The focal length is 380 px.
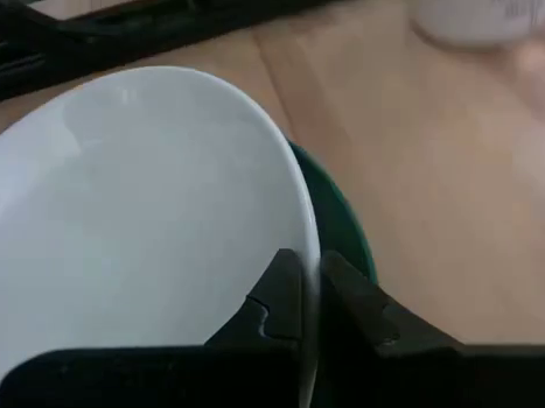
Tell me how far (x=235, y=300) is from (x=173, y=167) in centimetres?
6.8

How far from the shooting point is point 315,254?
0.098m

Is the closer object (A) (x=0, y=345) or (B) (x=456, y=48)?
(A) (x=0, y=345)

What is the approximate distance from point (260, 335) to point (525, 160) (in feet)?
0.698

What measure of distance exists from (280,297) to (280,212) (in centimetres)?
5.5

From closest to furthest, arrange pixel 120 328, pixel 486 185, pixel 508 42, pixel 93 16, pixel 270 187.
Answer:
pixel 270 187
pixel 120 328
pixel 486 185
pixel 508 42
pixel 93 16

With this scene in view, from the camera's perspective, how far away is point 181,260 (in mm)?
164

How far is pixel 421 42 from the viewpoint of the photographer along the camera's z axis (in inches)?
11.42

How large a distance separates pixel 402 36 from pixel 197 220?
9.34 inches

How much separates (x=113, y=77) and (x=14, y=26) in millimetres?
211

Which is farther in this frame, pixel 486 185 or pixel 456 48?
pixel 456 48

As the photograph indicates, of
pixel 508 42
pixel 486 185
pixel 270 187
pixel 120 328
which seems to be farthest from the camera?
pixel 508 42

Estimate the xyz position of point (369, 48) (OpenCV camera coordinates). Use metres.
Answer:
(0.077, -0.123, 0.297)

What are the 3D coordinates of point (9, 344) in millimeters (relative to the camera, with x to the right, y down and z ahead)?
(-111, 60, 164)

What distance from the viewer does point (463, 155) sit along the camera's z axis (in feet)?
0.722

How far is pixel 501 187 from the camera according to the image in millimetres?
203

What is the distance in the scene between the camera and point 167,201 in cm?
17.3

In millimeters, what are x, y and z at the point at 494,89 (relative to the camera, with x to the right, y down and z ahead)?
(148, -77, 247)

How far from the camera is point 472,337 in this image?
0.532 feet

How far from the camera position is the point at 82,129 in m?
0.184

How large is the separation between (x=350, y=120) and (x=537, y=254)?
134 mm

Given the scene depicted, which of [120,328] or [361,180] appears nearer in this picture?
[120,328]

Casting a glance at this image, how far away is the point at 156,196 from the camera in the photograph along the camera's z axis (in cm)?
17.6
